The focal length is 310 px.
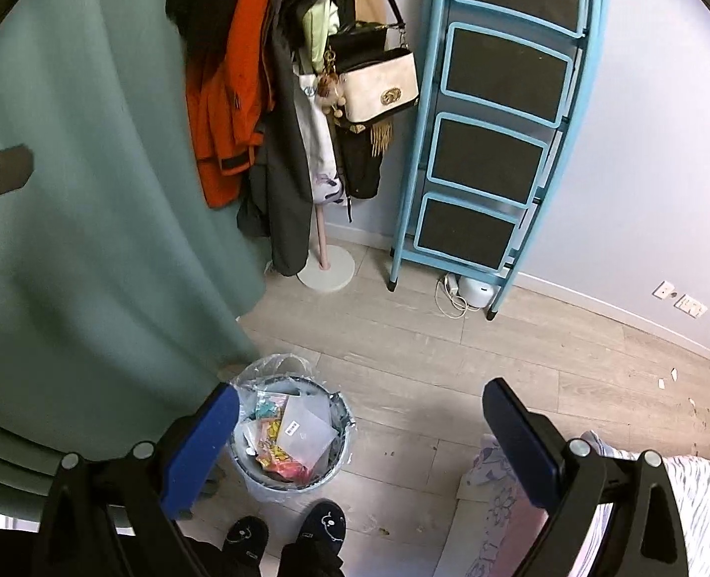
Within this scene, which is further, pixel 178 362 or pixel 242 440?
pixel 178 362

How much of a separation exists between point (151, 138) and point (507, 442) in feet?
2.018

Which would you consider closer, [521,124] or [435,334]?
[521,124]

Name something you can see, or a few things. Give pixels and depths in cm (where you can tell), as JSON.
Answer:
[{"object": "blue step ladder", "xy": [502, 138], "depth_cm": 59.3}, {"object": "green curtain", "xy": [90, 252]}, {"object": "coat rack", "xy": [322, 243], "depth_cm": 101.2}]

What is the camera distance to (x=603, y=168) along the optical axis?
0.610 m

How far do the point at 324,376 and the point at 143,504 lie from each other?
876 millimetres

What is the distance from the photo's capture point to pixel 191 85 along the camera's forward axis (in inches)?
16.67

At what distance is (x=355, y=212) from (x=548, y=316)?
84.7 cm

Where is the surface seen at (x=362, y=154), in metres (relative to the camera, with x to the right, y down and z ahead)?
(0.017, -0.339, 0.712)

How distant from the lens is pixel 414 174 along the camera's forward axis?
735 millimetres

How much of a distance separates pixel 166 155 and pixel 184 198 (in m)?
0.118

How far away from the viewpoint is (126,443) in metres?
0.403

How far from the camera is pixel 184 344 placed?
65.8 centimetres

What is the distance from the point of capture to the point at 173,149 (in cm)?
47.0

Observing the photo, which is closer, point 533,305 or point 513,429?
point 513,429

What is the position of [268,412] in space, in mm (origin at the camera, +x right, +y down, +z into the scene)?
(-179, 252, 566)

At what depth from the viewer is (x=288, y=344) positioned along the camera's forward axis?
0.953 metres

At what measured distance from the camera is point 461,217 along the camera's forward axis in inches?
31.48
